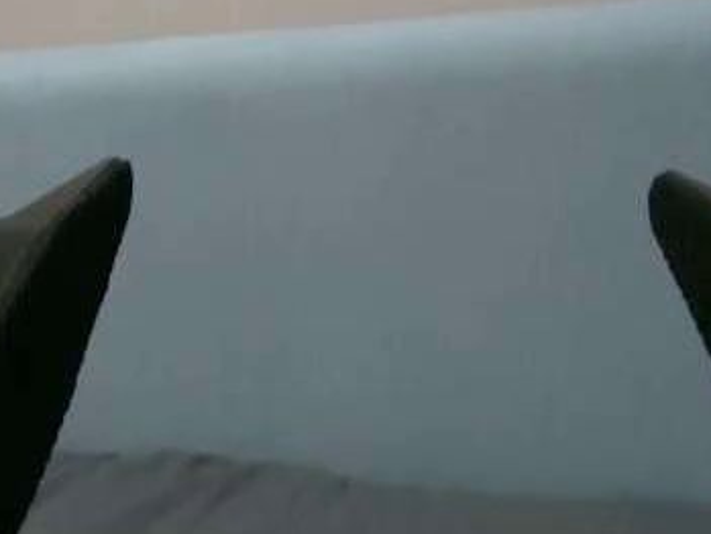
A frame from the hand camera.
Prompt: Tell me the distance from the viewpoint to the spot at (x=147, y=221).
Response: 79.1 cm

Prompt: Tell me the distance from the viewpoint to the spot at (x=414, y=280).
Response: 73.1 cm

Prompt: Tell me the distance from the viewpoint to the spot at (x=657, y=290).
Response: 66.5 cm

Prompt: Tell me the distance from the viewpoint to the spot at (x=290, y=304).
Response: 77.7 cm

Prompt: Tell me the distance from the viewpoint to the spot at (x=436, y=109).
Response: 68.9 cm

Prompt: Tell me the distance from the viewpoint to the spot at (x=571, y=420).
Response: 72.4 cm

